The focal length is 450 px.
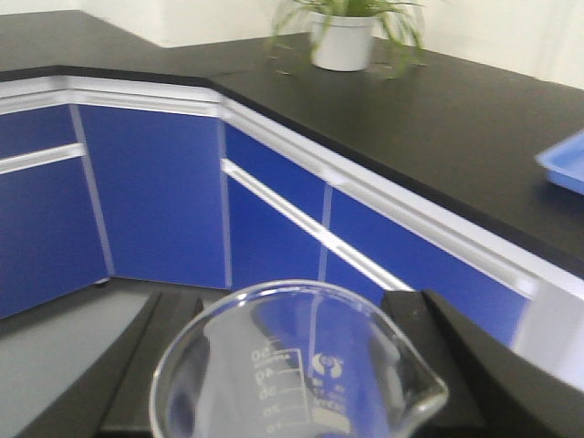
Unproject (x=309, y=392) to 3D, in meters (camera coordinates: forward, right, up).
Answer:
(0.103, 0.004, -0.042)

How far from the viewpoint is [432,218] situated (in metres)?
0.684

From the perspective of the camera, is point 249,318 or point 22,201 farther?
point 22,201

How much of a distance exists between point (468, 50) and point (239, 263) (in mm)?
894

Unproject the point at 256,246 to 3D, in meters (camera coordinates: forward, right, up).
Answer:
(1.179, -0.090, -0.108)

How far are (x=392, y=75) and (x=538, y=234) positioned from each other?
2.254 ft

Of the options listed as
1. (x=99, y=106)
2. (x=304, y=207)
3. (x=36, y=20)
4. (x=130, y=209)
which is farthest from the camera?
(x=36, y=20)

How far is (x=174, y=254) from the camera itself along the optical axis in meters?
1.360

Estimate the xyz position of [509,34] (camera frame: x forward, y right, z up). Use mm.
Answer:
(1194, 573, 452)

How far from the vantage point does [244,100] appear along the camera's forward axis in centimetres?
95.7

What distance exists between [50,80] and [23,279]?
1.843ft

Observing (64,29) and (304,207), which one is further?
(64,29)

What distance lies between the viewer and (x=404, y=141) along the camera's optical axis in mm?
769

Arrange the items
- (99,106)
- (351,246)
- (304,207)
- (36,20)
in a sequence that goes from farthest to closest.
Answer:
(36,20) > (99,106) > (304,207) > (351,246)

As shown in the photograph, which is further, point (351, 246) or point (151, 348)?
point (351, 246)

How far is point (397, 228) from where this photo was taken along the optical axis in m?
0.753

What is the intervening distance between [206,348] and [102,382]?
0.078 ft

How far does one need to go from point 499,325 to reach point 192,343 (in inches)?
25.90

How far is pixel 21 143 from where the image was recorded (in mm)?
1115

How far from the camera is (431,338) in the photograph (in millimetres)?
100

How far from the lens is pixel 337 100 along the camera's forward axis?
37.13 inches

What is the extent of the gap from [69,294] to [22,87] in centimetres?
70.9

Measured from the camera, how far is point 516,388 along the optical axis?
0.075 meters
